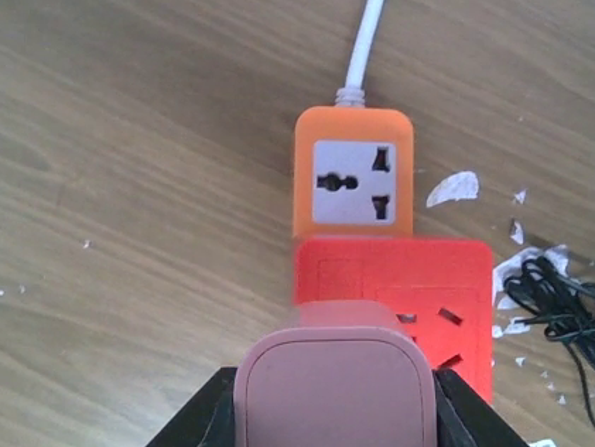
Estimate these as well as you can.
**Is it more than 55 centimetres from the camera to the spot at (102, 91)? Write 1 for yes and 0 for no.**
0

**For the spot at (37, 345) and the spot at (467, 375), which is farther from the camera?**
spot at (37, 345)

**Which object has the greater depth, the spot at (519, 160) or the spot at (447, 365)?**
spot at (519, 160)

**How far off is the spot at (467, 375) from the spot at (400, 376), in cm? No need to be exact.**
9

